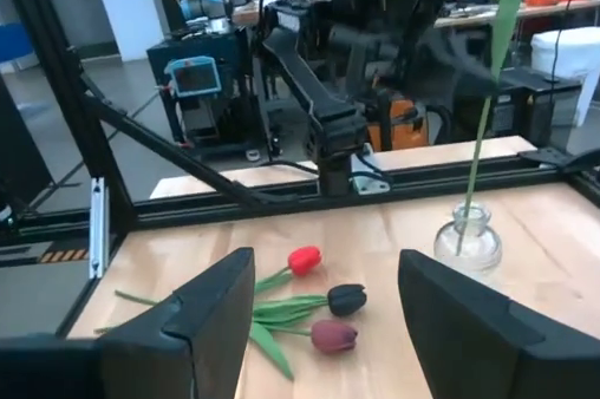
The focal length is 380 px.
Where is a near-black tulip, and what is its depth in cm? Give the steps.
Location: (347, 296)
Edges: (328, 304), (366, 294)
Size in pixels = √((366 - 328)² + (304 - 294)²) = 39 px
Real size ≈ 4.3 cm
Depth = focal length · real size / size in pixels = 380 · 4.3 / 39 = 41.9 cm
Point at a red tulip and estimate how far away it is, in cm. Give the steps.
Location: (304, 260)
Edges: (291, 270), (317, 248)
Size in pixels = √((317 - 291)² + (270 - 248)²) = 34 px
Real size ≈ 4.4 cm
Depth = focal length · real size / size in pixels = 380 · 4.4 / 34 = 49.2 cm
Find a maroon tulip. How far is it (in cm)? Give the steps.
Location: (332, 334)
Edges: (311, 337), (356, 337)
Size in pixels = 356 - 311 = 45 px
Real size ≈ 4.5 cm
Depth = focal length · real size / size in pixels = 380 · 4.5 / 45 = 38.0 cm
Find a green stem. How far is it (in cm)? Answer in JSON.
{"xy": [269, 326], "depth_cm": 42.3}
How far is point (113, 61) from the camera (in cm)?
523.4
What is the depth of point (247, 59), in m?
2.542
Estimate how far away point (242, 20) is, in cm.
240.5
